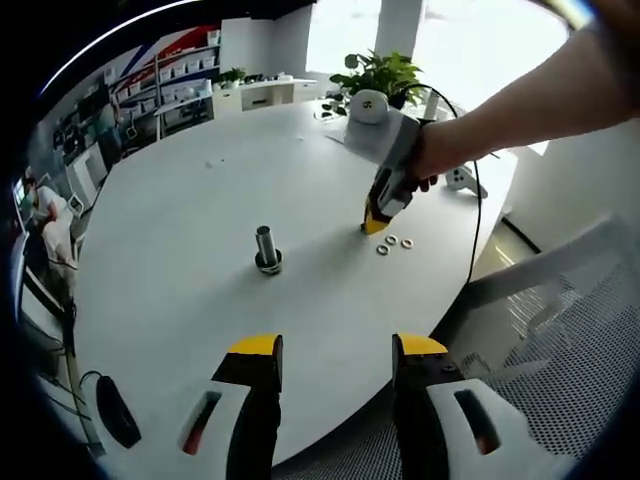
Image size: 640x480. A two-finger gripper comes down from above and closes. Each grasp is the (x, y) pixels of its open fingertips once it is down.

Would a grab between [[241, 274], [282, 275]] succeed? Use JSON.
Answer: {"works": false, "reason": "misses"}

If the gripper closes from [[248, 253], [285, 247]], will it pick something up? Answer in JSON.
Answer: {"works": true}

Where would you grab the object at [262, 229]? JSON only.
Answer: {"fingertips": [[252, 253], [280, 243]]}

